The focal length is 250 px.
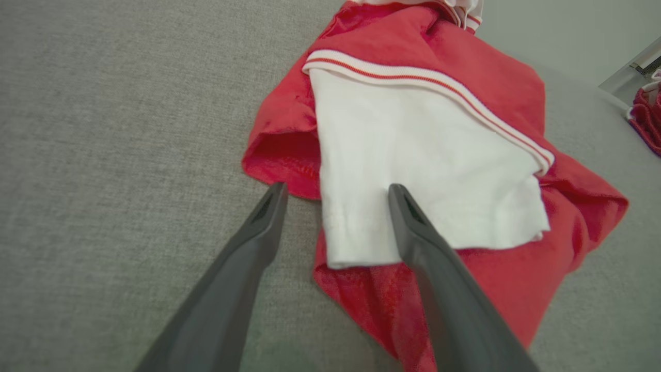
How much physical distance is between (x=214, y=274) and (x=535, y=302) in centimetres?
12.6

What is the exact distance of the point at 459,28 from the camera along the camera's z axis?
0.726 feet

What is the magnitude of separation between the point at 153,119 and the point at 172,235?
5.9 centimetres

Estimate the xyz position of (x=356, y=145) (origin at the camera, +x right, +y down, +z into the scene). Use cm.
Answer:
(1.1, -1.4, 11.2)

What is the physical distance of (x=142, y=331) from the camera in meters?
0.08

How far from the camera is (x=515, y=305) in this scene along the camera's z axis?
0.10 m

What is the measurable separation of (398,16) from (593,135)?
24.9 cm

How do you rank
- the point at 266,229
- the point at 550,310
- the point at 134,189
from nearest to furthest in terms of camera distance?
1. the point at 266,229
2. the point at 134,189
3. the point at 550,310

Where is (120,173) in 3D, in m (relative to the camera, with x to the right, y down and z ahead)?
(-0.087, -0.001, 0.101)

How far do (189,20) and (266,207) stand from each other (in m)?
0.15

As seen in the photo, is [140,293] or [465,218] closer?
[140,293]

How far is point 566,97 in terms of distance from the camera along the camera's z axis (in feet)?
0.96

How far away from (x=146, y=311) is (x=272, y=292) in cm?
4.3

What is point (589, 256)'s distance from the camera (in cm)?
15.3

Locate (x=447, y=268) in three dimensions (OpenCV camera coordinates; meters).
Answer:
(0.032, 0.025, 0.067)

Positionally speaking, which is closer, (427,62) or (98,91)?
(98,91)

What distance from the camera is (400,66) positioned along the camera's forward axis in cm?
14.8

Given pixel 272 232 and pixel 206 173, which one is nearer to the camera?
pixel 272 232

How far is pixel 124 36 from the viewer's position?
0.14 metres

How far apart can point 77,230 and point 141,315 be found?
0.131ft

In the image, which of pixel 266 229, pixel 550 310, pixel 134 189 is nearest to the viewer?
pixel 266 229

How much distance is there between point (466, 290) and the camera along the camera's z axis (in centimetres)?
6.2

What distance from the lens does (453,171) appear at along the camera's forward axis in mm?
115
